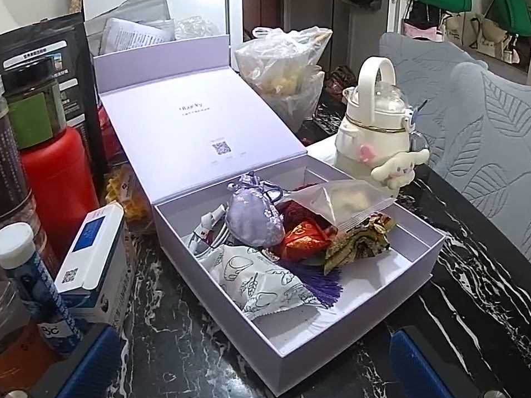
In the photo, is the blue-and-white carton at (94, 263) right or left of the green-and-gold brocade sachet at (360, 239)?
left
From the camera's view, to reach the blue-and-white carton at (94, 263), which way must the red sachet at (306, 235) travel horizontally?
left
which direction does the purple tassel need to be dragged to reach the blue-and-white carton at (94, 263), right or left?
left
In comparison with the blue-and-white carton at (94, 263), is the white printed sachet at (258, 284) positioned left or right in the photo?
right
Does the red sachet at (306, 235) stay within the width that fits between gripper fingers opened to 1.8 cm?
no
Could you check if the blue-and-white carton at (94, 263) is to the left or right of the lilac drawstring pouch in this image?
left
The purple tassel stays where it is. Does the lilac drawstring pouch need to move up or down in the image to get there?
down
